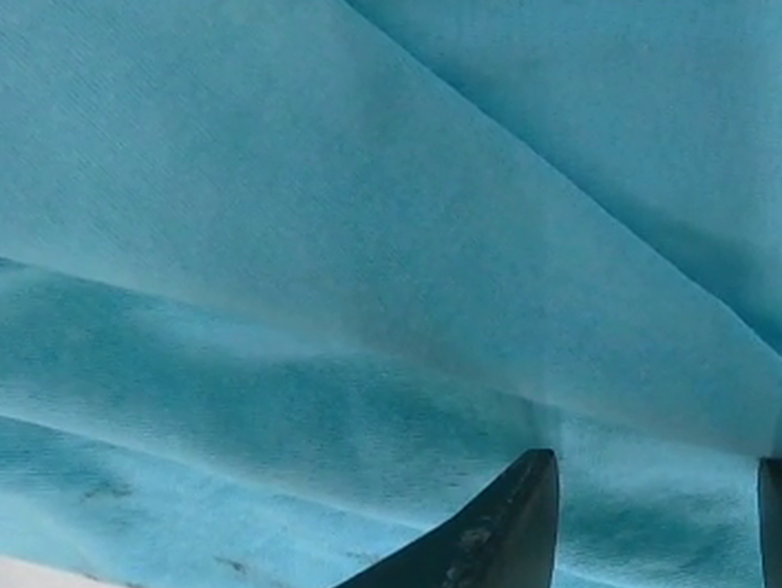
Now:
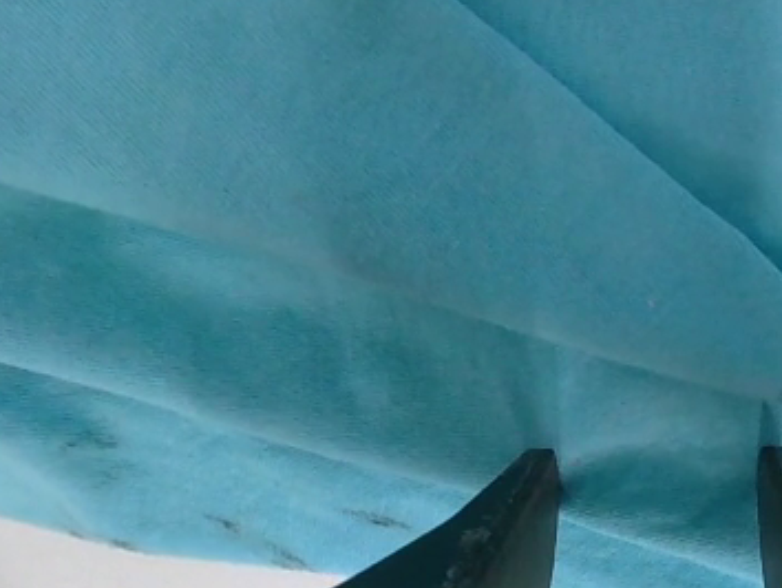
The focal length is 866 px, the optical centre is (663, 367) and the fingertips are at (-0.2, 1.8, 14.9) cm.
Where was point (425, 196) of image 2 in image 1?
[431, 274]
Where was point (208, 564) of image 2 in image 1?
out of view
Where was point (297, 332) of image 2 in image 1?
[304, 394]
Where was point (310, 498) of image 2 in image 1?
[315, 542]
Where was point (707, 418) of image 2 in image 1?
[696, 472]
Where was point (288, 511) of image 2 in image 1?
[294, 554]
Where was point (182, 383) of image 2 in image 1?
[195, 439]
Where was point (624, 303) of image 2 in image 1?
[617, 370]
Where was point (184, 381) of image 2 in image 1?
[197, 437]
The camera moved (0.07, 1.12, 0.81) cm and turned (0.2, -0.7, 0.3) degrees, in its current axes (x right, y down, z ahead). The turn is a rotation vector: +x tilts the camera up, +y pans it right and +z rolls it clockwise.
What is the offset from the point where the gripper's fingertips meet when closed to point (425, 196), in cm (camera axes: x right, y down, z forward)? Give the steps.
Match in image 1: (431, 274)
Lens distortion: small
Without the rotation = (431, 274) rotated by (-0.2, 0.7, -0.3) degrees = (442, 279)
Disparity in y = 279 - 196 = 83 px
Pixels from centre = 279 - 367 = -88 px
Depth = (focal length * move down - pixels from centre * move ahead) / disparity = (866 * 1.12 - (-88) * 0.81) / 83 = (969.92 - (-71.28)) / 83 = 1041.2 / 83 = 12.5 cm
Right of the camera = (x - centre x) * depth / focal length = (425 - 663) * 12.5 / 866 = -3.4 cm
Down from the camera = (y - centre y) * depth / focal length = (196 - 367) * 12.5 / 866 = -2.5 cm
From the fingertips = (right, down, depth) - fingertips = (-3.4, -2.5, 12.5) - (-0.2, 1.8, 14.9) = (-3.2, -4.3, -2.4) cm
Would closing now pinch that exact spot? no
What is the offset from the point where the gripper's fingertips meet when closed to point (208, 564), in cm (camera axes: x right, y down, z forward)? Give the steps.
Match in image 1: out of view, so can't triangulate
Depth by eye ≈ 17.6 cm
Right of the camera = (x - centre x) * depth / focal length = (208 - 663) * 17.6 / 866 = -9.2 cm
Down from the camera = (y - centre y) * depth / focal length = (564 - 367) * 17.6 / 866 = 4.0 cm
From the fingertips = (right, down, depth) - fingertips = (-9.2, 4.0, 17.6) - (-0.2, 1.8, 14.9) = (-9.0, 2.2, 2.7) cm
Would closing now pinch that exact spot? no
